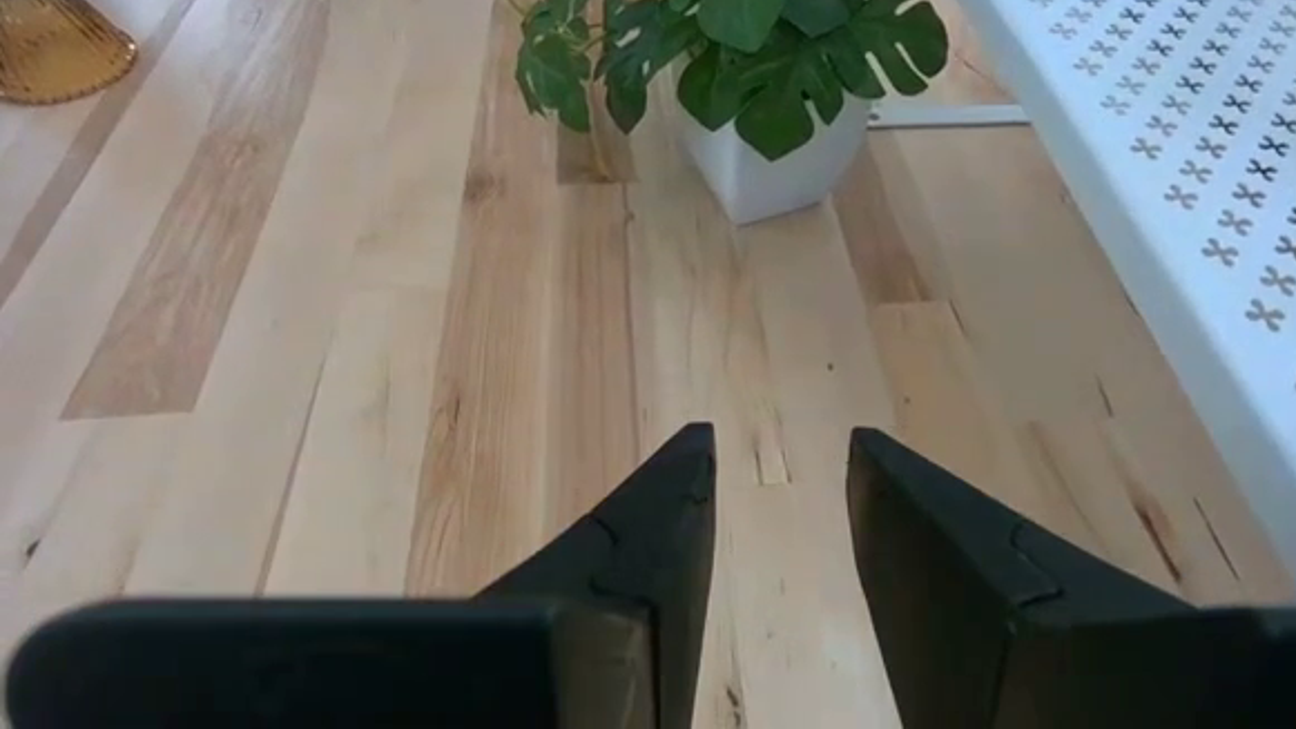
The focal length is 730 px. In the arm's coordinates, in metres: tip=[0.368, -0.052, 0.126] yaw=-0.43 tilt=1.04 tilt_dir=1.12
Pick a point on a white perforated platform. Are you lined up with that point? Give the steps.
White perforated platform: pixel (1172, 34)
Spot straight below the gripper: (733, 687)
Gap right in the picture ≈ 0.111 m
Gap up in the picture ≈ 0.130 m
Picture right, in the arm's axes = (cos(yaw), sin(yaw)) = (cos(-0.43), sin(-0.43)) = (0.909, -0.417)
Picture up, in the arm's axes = (-sin(yaw), cos(yaw)) = (0.417, 0.909)
Move = gap right × picture right + gap up × picture up = 0.111 × (0.909, -0.417) + 0.130 × (0.417, 0.909) = (0.155, 0.072) m
Target = tip + move = (0.368, -0.052) + (0.155, 0.072) = (0.523, 0.020) m
Distance to move = √(0.155² + 0.072²) = 0.171 m
Lined up (within 0.02 m)? 0.171 ≥ 0.02, so no
